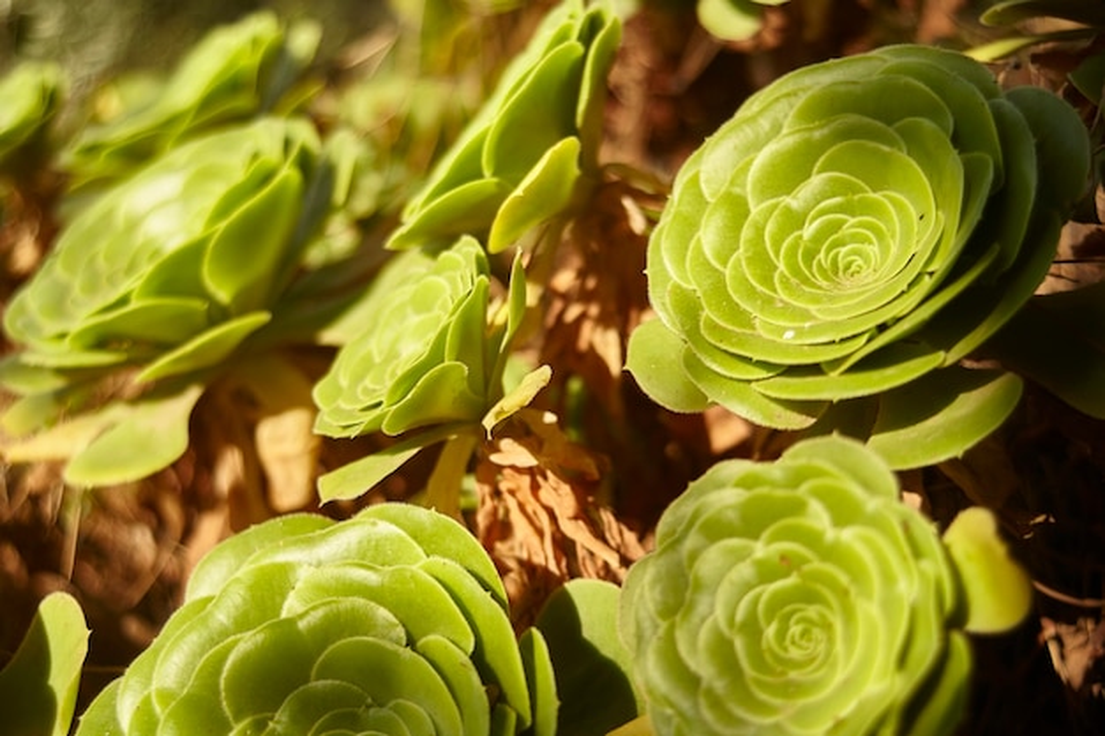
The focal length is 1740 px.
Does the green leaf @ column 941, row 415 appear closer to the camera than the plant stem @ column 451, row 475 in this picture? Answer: yes
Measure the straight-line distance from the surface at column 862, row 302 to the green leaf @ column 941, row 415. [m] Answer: roughly 0.042 m
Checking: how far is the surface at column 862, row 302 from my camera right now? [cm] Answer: It's roughly 46.9 cm from the lens.
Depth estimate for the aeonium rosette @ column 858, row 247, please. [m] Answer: The aeonium rosette @ column 858, row 247 sits about 0.486 m away.
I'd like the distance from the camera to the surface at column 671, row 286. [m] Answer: Its depth is about 0.507 m.
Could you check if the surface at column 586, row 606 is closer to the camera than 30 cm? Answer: no
